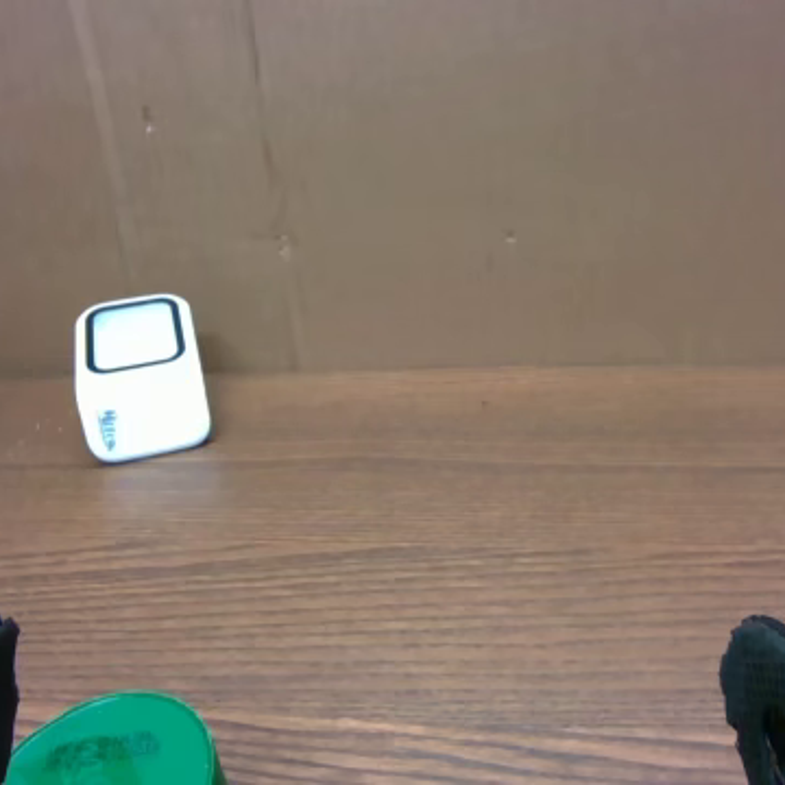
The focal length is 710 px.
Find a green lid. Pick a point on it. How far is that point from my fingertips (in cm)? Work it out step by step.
Where the fingertips would meet: at (387, 649), depth ~ 9.5 cm
Green lid: at (129, 740), depth ~ 20.7 cm
Ahead = object depth - fingertip depth = 20.7 - 9.5 = 11.2 cm
Right of the fingertips ~ -7.6 cm
Down from the fingertips ~ 6.8 cm
Total distance = sqrt(ahead**2 + right**2 + down**2) = sqrt(11.2**2 + (-7.6)**2 + 6.8**2) = 15.1 cm
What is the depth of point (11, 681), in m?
0.095
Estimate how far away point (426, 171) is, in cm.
56.5
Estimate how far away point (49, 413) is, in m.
0.612
